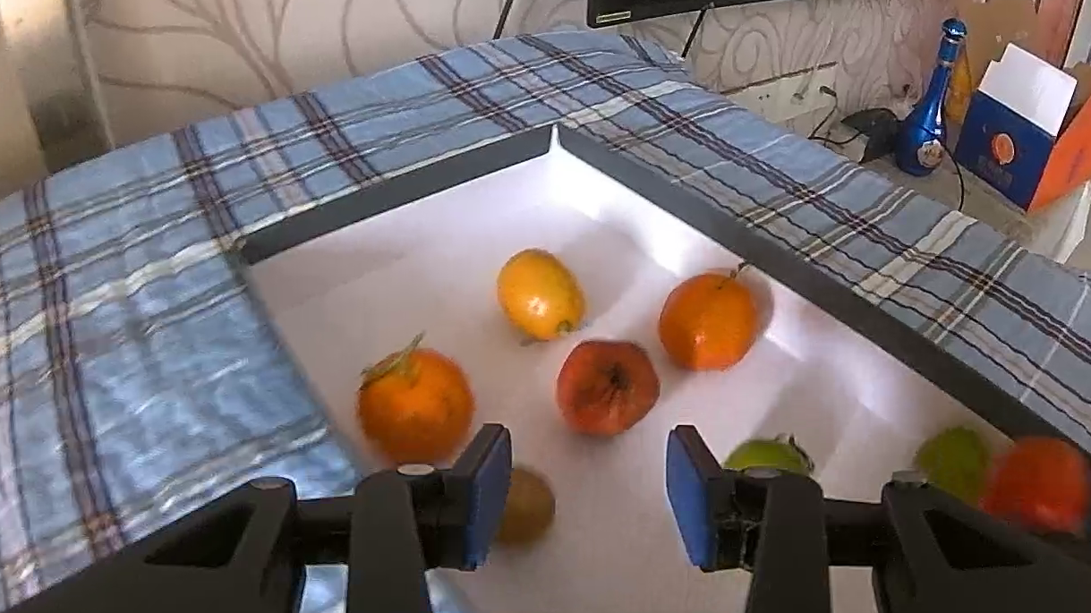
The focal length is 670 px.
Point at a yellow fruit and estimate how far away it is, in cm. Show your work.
Position in the image: (539, 294)
Edge pixels: (511, 257), (567, 333)
Size in the image = √((567 − 511)² + (333 − 257)²) = 94 px
True size ≈ 3.6 cm
Distance = focal length × true size / size in the image = 670 × 3.6 / 94 = 25.7 cm
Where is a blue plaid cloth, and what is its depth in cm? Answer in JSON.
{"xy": [81, 371], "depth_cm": 23.3}
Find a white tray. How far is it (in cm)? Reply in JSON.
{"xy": [350, 294], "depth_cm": 27.4}
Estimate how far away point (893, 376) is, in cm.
22.7
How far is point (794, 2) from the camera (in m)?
0.921
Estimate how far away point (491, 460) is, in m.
0.115
